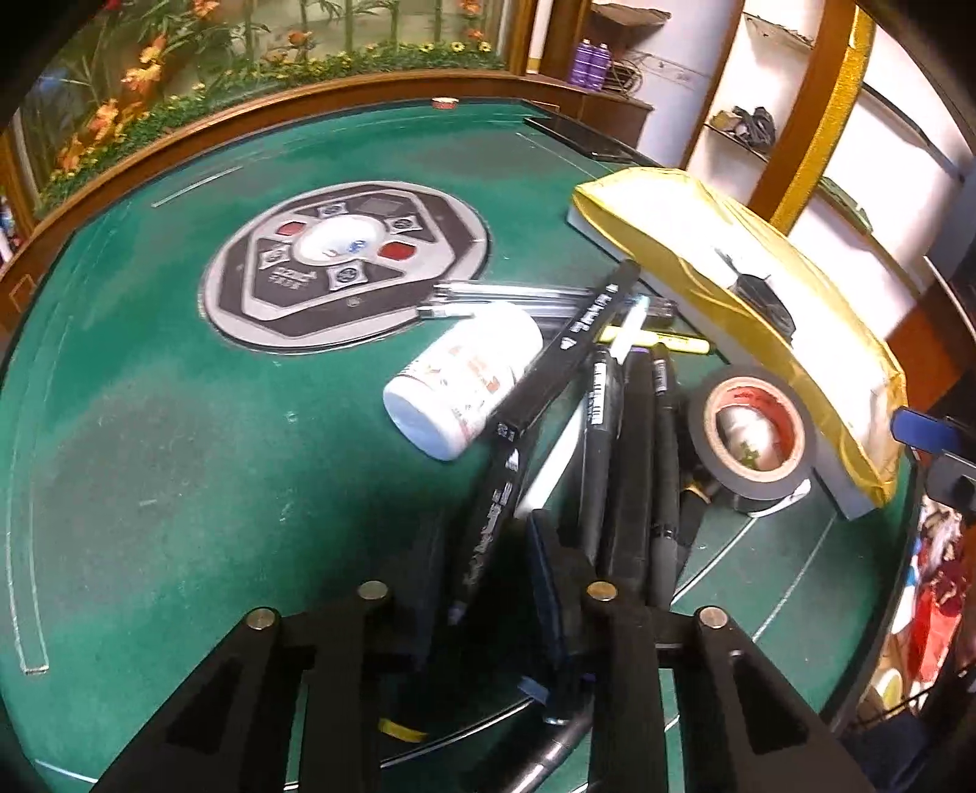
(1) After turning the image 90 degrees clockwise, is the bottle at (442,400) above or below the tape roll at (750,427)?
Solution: Above.
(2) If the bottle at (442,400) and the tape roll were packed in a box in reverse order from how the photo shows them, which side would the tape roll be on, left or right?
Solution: Left.
